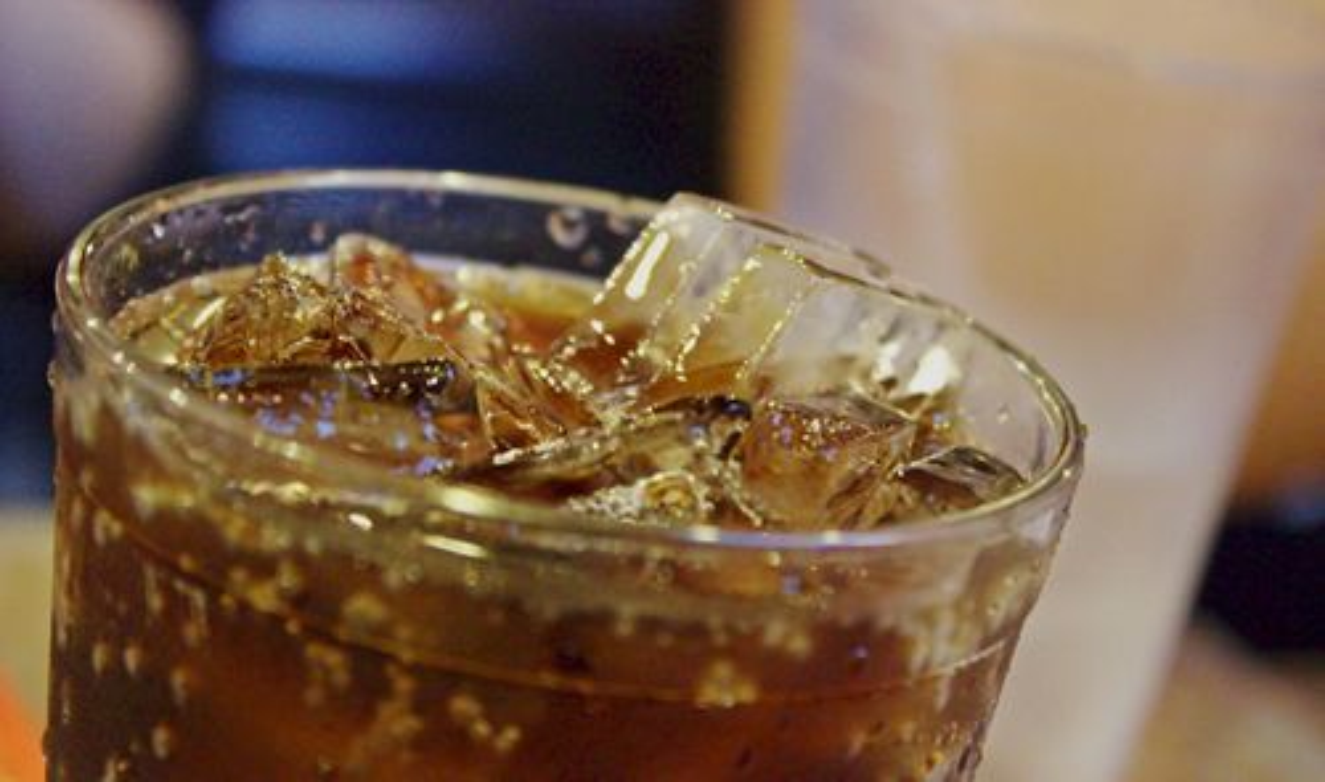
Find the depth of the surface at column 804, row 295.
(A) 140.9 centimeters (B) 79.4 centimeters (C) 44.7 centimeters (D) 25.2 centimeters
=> D
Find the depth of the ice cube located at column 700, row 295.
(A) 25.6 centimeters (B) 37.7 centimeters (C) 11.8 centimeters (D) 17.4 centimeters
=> A
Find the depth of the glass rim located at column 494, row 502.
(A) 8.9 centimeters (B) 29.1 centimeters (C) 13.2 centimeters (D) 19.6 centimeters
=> D
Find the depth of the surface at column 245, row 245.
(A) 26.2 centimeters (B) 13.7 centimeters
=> A
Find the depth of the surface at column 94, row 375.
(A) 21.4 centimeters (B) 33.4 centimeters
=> A
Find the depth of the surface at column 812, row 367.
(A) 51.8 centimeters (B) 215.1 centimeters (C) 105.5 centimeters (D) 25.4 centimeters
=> D
